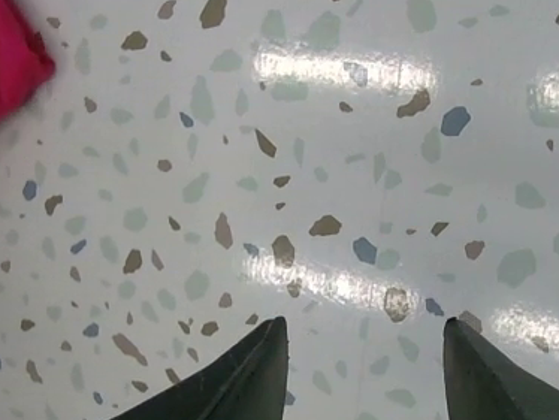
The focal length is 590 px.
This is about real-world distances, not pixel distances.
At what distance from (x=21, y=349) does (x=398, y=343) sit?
294 mm

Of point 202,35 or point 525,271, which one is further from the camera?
point 202,35

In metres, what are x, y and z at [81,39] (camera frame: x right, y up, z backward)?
(-0.119, 0.103, -0.389)

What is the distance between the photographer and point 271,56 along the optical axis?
12.79 inches

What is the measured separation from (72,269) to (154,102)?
13.3 cm

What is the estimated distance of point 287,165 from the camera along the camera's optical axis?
0.327 meters

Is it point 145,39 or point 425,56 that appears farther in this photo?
point 145,39

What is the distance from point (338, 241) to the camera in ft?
1.041

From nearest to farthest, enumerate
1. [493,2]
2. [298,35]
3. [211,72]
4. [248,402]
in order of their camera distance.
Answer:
1. [248,402]
2. [493,2]
3. [298,35]
4. [211,72]

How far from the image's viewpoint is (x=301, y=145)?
322 millimetres

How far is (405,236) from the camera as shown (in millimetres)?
298

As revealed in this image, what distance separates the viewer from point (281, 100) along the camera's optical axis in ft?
1.065

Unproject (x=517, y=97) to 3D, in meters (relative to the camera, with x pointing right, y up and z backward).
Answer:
(0.110, 0.052, -0.263)

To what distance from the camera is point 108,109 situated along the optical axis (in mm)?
385

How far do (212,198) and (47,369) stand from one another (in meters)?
0.200

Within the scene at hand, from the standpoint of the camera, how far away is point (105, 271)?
404 millimetres

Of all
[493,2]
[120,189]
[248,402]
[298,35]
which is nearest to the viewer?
[248,402]

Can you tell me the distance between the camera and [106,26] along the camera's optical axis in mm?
378

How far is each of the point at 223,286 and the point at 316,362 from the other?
0.238 ft

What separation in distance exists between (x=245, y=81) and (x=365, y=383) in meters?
0.179

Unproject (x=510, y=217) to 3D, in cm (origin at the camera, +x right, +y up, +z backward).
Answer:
(11.0, -0.3, -27.0)

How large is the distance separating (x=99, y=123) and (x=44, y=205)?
3.00 inches

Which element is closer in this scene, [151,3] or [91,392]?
[151,3]
